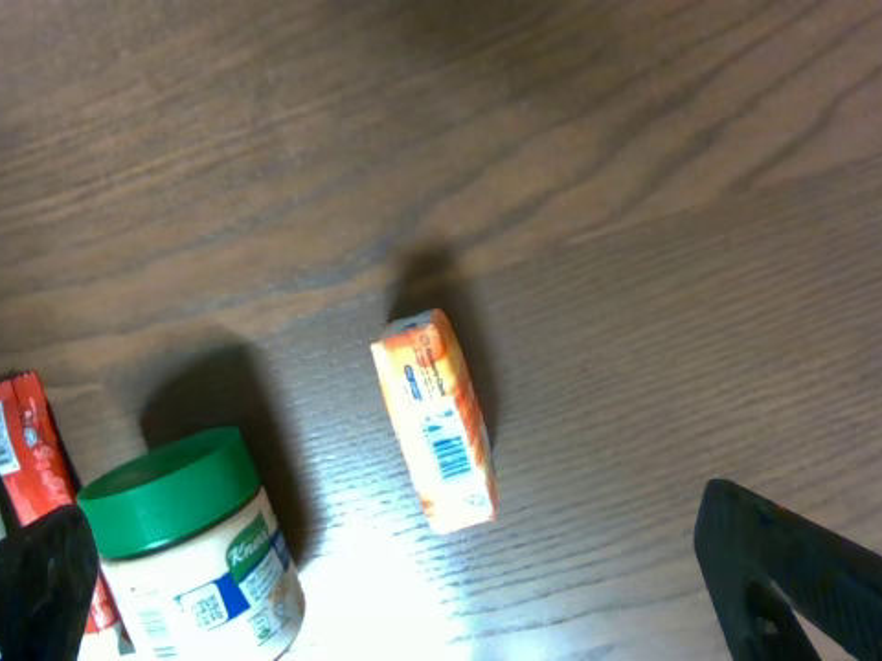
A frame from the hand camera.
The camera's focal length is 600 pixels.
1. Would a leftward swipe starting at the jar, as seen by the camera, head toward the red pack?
Yes
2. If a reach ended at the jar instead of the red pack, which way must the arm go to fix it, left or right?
Left
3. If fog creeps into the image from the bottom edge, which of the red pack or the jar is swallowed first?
The jar
